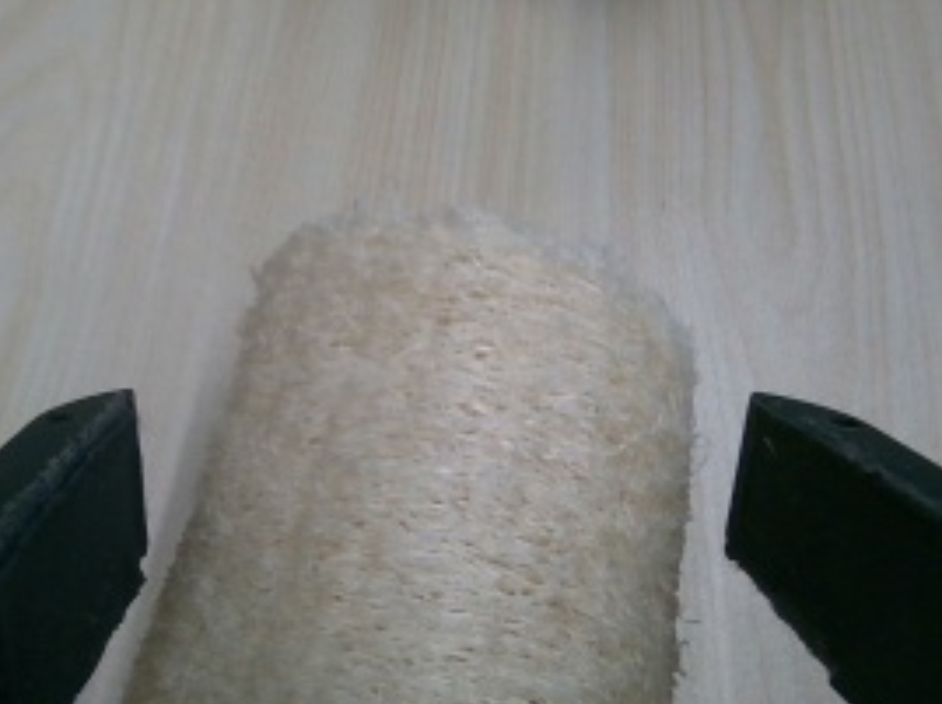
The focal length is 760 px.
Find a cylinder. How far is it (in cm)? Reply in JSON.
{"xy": [411, 649], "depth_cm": 6.9}
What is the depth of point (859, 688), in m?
0.076
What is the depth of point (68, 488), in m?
0.075
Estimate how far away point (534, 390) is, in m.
0.081
